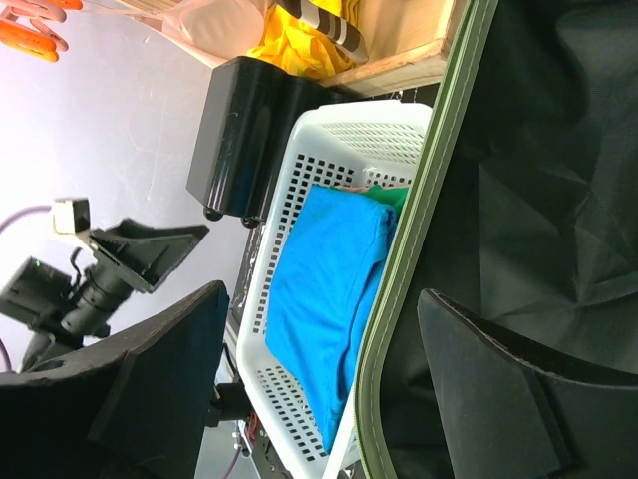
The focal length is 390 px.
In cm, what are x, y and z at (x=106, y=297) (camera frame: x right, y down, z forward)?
(-27.4, 6.8, 49.0)

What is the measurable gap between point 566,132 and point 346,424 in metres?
0.275

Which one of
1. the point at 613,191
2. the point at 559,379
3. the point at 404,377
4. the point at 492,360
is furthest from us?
the point at 404,377

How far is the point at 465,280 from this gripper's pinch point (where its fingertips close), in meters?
0.178

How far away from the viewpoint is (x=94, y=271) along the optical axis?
0.487 m

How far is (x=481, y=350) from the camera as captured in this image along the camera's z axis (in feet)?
0.282

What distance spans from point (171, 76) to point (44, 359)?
1.842 ft

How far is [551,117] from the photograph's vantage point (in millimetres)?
277

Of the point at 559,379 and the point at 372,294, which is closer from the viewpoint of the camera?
the point at 559,379

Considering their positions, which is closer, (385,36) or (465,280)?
(465,280)

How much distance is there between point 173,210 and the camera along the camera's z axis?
2.768 feet

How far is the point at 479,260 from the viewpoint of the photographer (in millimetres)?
289

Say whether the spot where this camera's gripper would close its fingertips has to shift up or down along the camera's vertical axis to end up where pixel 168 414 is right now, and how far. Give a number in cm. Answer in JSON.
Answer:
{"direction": "down", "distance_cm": 2.2}

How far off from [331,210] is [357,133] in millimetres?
89

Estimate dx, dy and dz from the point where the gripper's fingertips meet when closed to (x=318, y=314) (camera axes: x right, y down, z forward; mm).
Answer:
(-3, 52, 245)

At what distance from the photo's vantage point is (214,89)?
538 millimetres

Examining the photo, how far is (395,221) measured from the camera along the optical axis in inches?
12.53

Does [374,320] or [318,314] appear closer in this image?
[374,320]

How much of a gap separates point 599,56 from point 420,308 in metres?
0.249

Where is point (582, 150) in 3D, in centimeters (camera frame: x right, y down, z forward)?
(18.3, -6.6, 27.1)

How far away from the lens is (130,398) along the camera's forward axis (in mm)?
76

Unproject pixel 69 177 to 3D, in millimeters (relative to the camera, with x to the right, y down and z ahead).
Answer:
(-487, -128, 741)

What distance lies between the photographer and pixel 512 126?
279mm

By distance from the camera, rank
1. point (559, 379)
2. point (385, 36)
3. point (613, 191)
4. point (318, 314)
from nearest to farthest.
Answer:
point (559, 379) → point (613, 191) → point (318, 314) → point (385, 36)

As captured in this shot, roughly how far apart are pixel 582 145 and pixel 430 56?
0.565ft

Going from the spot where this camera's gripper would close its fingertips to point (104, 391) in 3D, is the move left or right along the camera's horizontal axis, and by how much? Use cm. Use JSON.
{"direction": "left", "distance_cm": 3.6}

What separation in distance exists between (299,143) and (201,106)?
1.389 ft
